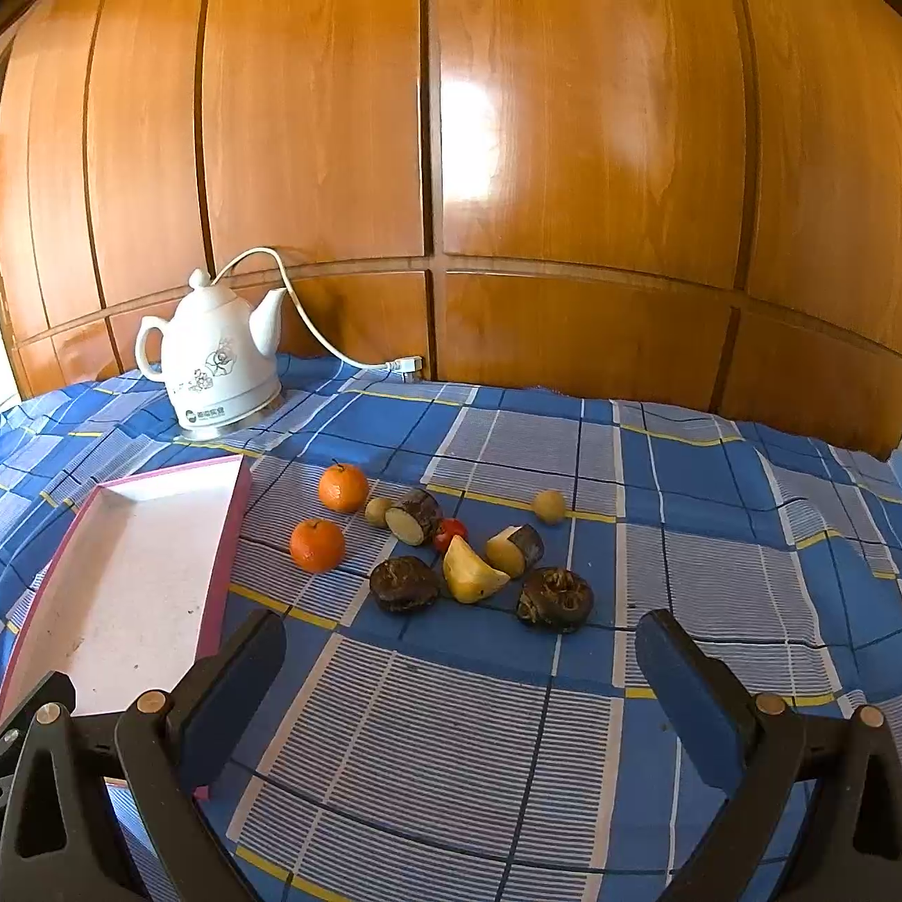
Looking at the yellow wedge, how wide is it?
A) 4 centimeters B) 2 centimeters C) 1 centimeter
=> A) 4 centimeters
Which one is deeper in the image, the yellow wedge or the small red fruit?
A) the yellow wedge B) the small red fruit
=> B) the small red fruit
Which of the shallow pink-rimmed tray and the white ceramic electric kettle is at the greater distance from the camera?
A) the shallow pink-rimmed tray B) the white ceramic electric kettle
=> B) the white ceramic electric kettle
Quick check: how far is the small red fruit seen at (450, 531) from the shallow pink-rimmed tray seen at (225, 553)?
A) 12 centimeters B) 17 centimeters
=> B) 17 centimeters
